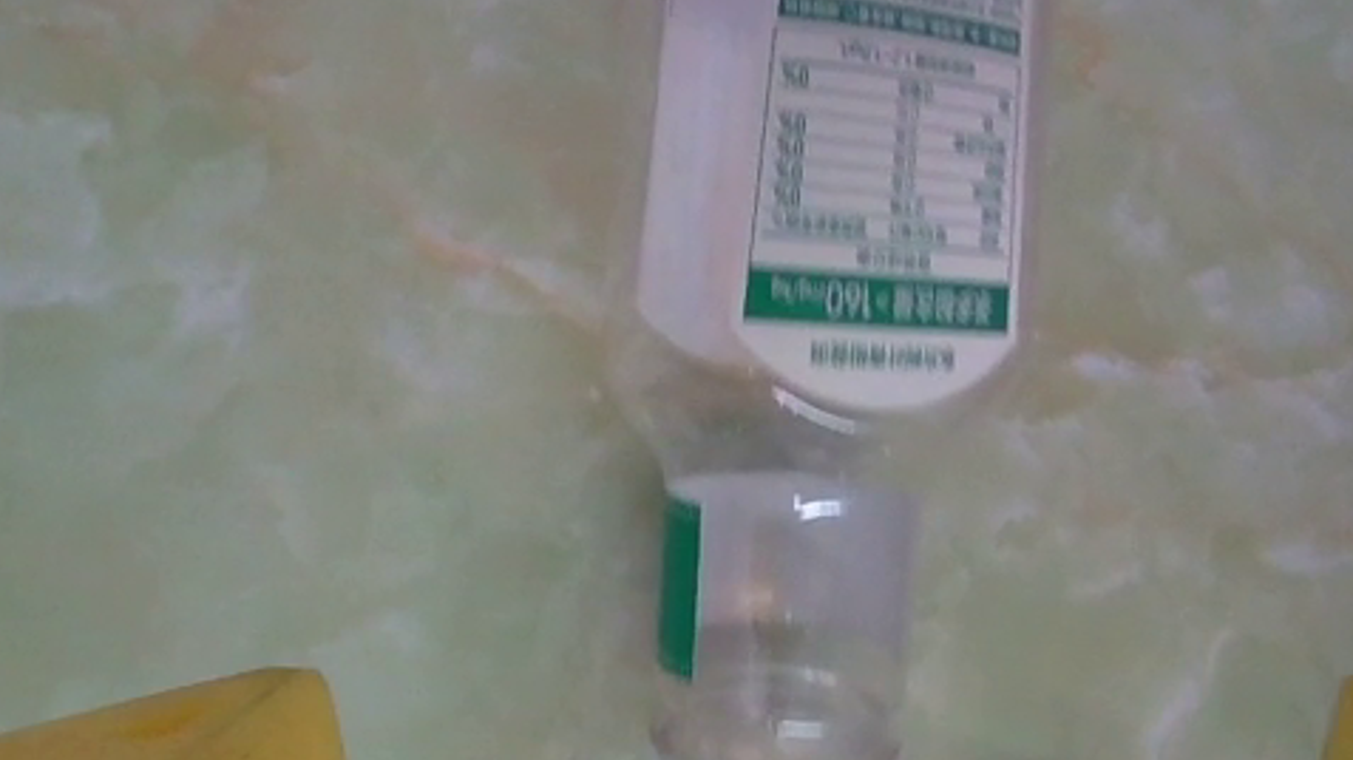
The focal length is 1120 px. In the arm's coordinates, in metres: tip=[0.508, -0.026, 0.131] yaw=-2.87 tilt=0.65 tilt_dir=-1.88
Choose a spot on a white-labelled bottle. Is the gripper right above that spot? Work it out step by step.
White-labelled bottle: at (860, 55)
Where the gripper would land: (593, 487)
Error right in the image ≈ 0.023 m
Error up in the image ≈ 0.065 m
Image right, in the arm's axes = (cos(yaw), sin(yaw)) = (cos(-2.87), sin(-2.87)) = (-0.963, -0.268)
Image up, in the arm's axes = (-sin(yaw), cos(yaw)) = (0.268, -0.963)
Move = error right × image right + error up × image up = 0.023 × (-0.963, -0.268) + 0.065 × (0.268, -0.963) = (-0.005, -0.069) m
Goal = tip + move = (0.508, -0.026) + (-0.005, -0.069) = (0.503, -0.095) m
Length of the move = √((-0.005)² + (-0.069)²) = 0.069 m
Lined up (within 0.02 m)? 0.069 ≥ 0.02, so no
